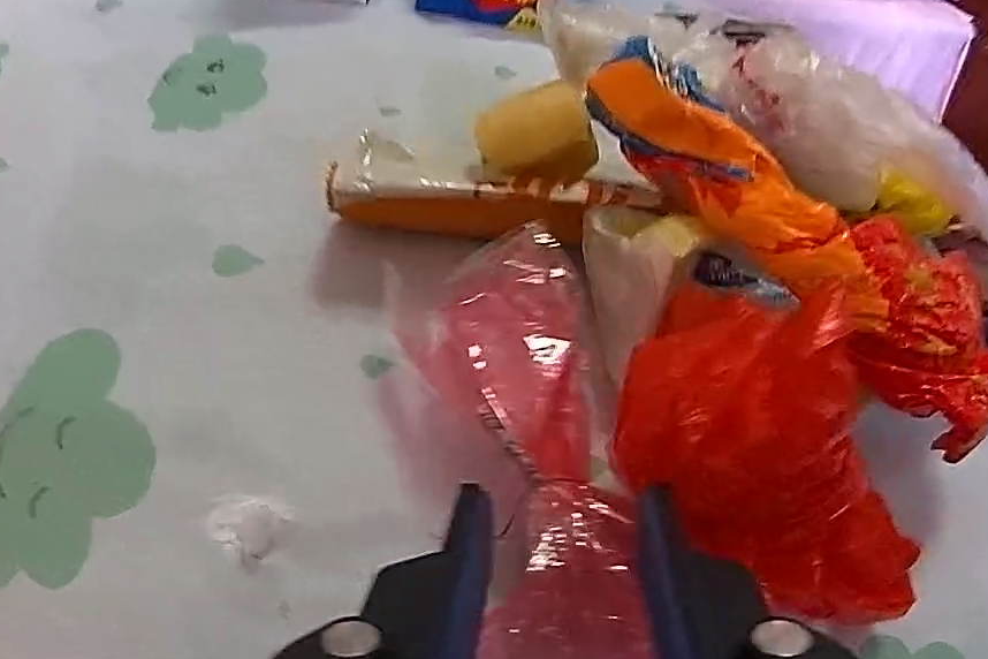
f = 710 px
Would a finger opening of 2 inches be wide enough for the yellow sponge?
Yes.
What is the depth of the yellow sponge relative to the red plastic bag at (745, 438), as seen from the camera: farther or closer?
farther
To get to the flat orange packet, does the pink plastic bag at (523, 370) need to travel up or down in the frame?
up
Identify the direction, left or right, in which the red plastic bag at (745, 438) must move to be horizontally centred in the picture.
left
